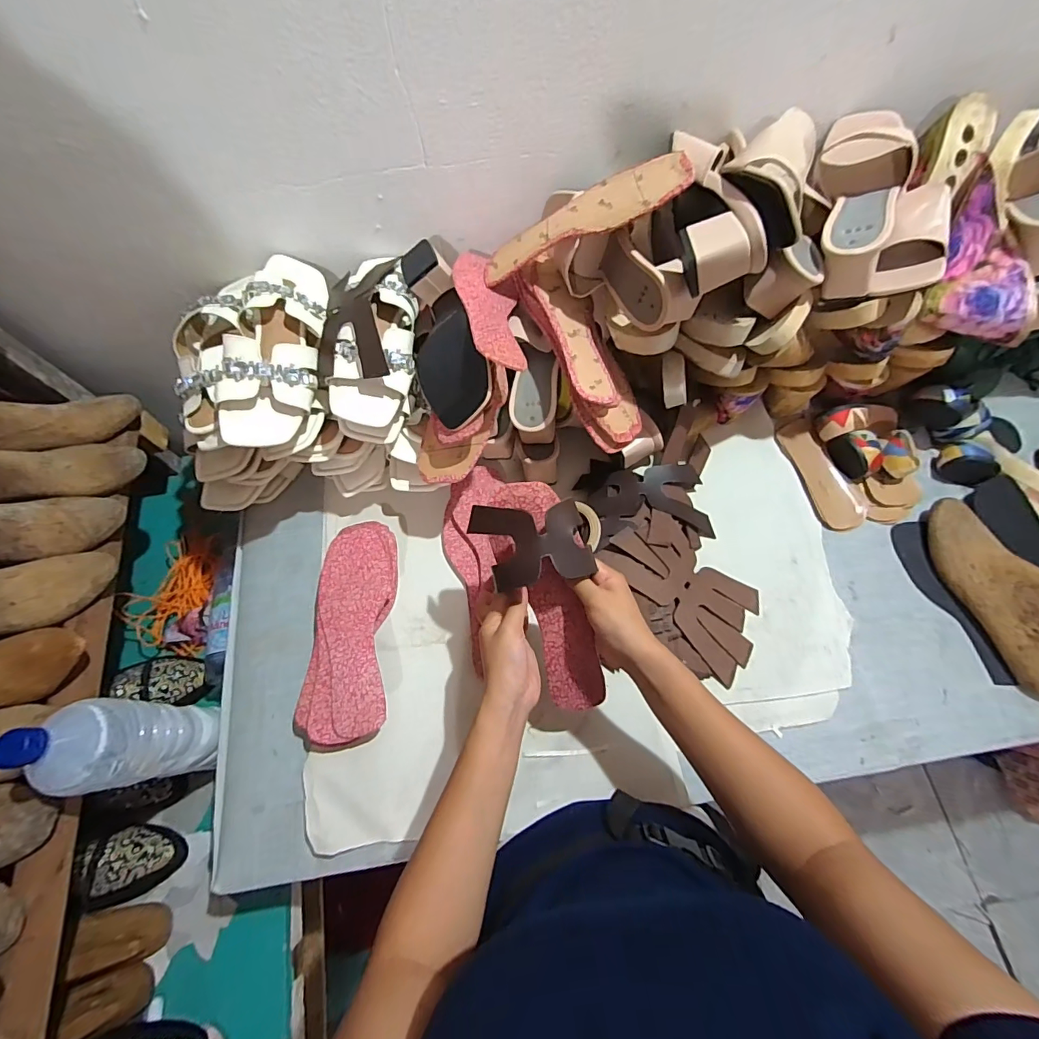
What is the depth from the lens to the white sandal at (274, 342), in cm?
52.4
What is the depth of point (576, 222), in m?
0.492
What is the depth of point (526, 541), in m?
0.404
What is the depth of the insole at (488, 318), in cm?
52.6
